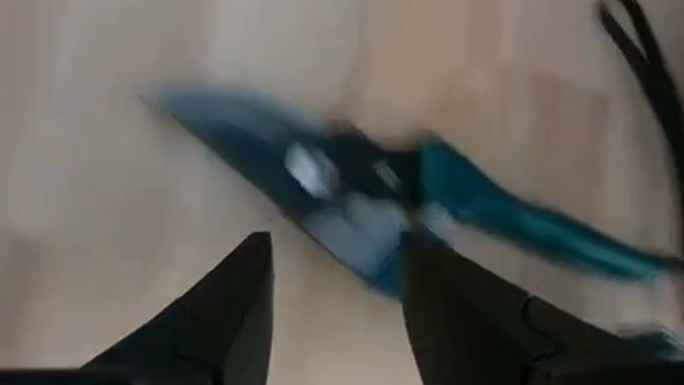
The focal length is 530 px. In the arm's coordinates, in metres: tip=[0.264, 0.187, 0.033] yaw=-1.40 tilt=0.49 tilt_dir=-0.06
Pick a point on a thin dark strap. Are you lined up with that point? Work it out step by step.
Thin dark strap: at (644, 58)
Going straight down, the gripper lands at: (316, 253)
Error right in the picture ≈ 0.118 m
Error up in the picture ≈ 0.066 m
Picture right, in the arm's axes = (cos(yaw), sin(yaw)) = (cos(-1.40), sin(-1.40)) = (0.170, -0.985)
Picture up, in the arm's axes = (-sin(yaw), cos(yaw)) = (0.985, 0.170)
Move = error right × picture right + error up × picture up = 0.118 × (0.170, -0.985) + 0.066 × (0.985, 0.170) = (0.085, -0.105) m
Goal = tip + move = (0.264, 0.187) + (0.085, -0.105) = (0.349, 0.082) m
Distance to move = √(0.085² + (-0.105)²) = 0.135 m
Lined up (within 0.02 m)? 0.135 ≥ 0.02, so no
